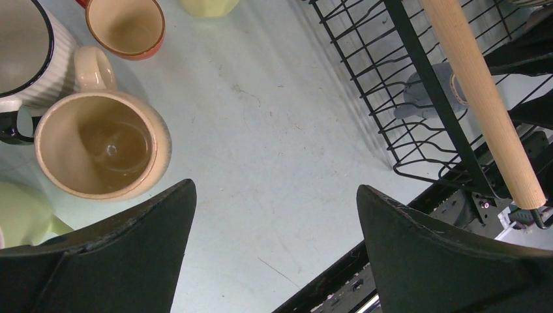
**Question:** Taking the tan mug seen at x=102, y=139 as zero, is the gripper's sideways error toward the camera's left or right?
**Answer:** Right.

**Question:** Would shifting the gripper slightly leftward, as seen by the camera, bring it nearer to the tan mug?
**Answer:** Yes.

